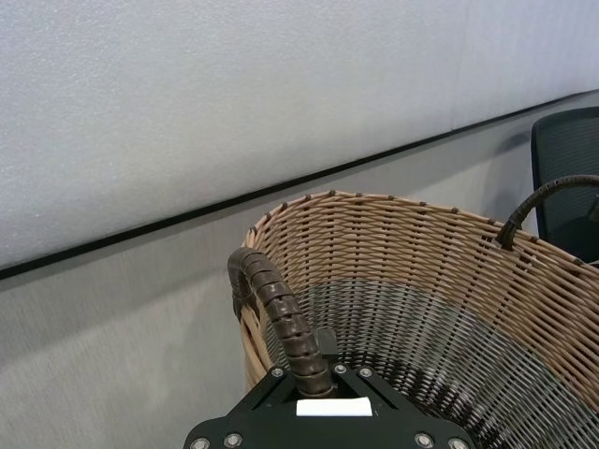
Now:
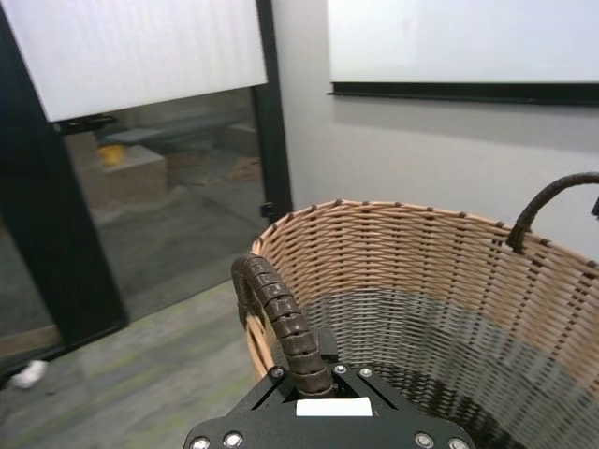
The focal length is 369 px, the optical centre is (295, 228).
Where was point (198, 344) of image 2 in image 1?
hidden
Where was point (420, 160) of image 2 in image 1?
hidden
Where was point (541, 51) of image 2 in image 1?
[528, 63]
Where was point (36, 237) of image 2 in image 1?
hidden
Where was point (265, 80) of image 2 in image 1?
hidden
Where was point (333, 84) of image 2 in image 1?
hidden
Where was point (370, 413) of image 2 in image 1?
on the gripper
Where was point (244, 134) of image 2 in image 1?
hidden
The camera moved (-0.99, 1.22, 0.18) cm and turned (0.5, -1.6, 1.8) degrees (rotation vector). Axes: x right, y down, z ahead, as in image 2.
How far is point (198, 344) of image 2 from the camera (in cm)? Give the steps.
Same point in image 1: hidden, so can't triangulate
Depth by eye: about 169.5 cm
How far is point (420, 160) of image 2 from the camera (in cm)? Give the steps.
Same point in image 1: hidden, so can't triangulate
Depth by eye: about 136.0 cm
